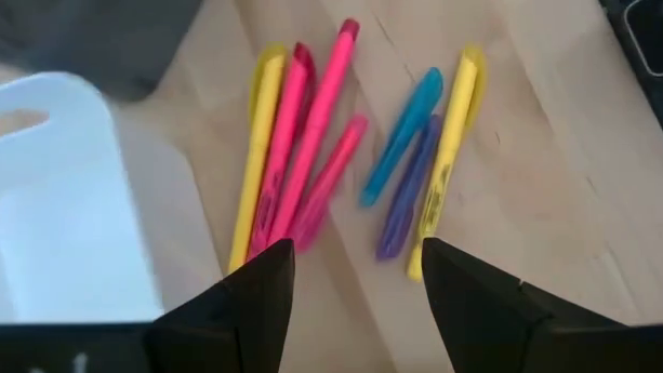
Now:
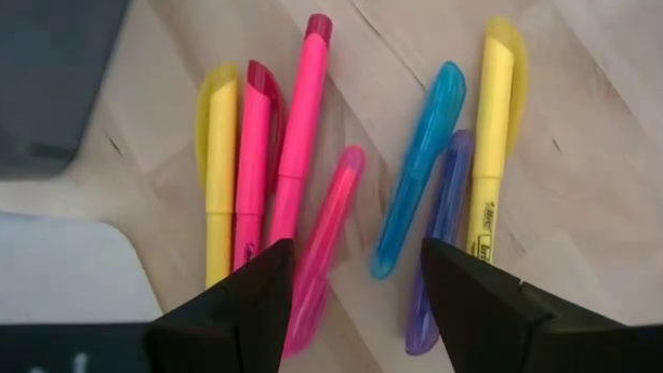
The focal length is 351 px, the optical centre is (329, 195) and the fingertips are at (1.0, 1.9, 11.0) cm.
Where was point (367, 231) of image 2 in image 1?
[361, 175]
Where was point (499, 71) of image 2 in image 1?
[466, 80]
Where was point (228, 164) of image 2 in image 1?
[271, 113]
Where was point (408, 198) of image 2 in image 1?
[393, 156]
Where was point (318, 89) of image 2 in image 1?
[343, 70]
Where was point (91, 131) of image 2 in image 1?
[167, 73]
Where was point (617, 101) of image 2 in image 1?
[541, 114]
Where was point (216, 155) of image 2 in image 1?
[263, 105]
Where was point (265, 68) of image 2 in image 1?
[307, 49]
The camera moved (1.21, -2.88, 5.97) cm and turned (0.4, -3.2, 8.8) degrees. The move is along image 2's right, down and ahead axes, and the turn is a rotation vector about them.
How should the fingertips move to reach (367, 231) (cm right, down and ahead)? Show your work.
Same point in image 1: (361, 175)
Lens distortion: small
With the camera's turn undone = (361, 175) rotated by (-0.4, 3.2, -8.8) degrees = (378, 171)
Shift in y = 171 − 231 = -60 px
Pixels from centre = 171 − 195 = -24 px
Depth = (focal length × move down − pixels from centre × move ahead) / shift = (351 × (-2.88) − (-24) × 5.97) / (-60) = (-1010.88 − (-143.28)) / (-60) = -867.6 / (-60) = 14.5 cm
Right of the camera = (x − centre x) × depth / focal length = (367 − 329) × 14.5 / 351 = 1.6 cm
Down from the camera = (y − centre y) × depth / focal length = (231 − 195) × 14.5 / 351 = 1.5 cm
From the fingertips = (right, down, depth) − fingertips = (1.6, 1.5, 14.5) − (1.0, 1.9, 11.0) = (0.6, -0.4, 3.5) cm
Would the fingertips close on that exact spot? no
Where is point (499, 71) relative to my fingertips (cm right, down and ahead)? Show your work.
Same point in image 1: (466, 80)
Lens distortion: small
With the camera's turn undone = (466, 80) rotated by (-0.4, 3.2, -8.8) degrees = (469, 59)
Shift in x = 469 − 499 = -30 px
Pixels from centre = 469 − 329 = 140 px
Depth = (focal length × move right − pixels from centre × move ahead) / shift = (351 × 1.21 − 140 × 5.97) / (-30) = (424.71 − 835.8) / (-30) = -411.09 / (-30) = 13.7 cm
Right of the camera = (x − centre x) × depth / focal length = (499 − 329) × 13.7 / 351 = 6.6 cm
Down from the camera = (y − centre y) × depth / focal length = (71 − 195) × 13.7 / 351 = -4.8 cm
From the fingertips = (right, down, depth) − fingertips = (6.6, -4.8, 13.7) − (1.0, 1.9, 11.0) = (5.6, -6.7, 2.7) cm
Would the fingertips close on that exact spot? no
